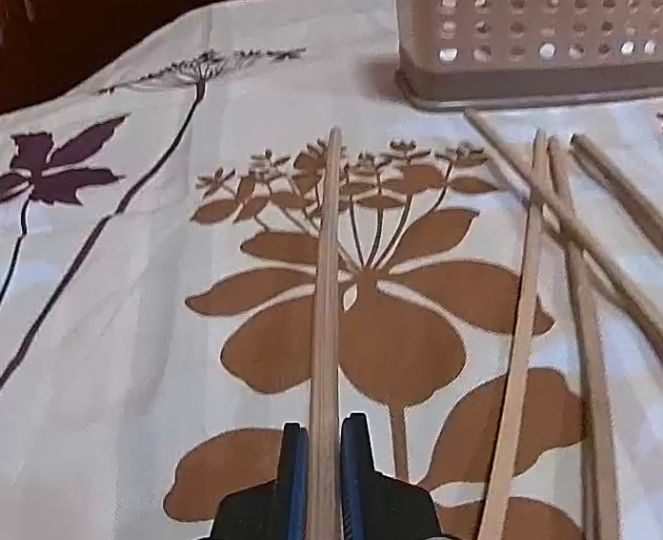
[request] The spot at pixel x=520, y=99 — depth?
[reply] 12.2 inches
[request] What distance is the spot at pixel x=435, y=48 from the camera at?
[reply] 11.5 inches
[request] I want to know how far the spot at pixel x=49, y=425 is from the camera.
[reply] 7.0 inches
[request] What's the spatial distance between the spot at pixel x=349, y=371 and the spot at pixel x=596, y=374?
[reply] 3.2 inches
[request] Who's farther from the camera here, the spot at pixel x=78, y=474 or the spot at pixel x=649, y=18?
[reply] the spot at pixel x=649, y=18
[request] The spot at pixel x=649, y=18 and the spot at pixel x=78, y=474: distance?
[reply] 14.2 inches
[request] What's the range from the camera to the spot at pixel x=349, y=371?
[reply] 7.3 inches
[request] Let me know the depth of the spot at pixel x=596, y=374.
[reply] 6.7 inches
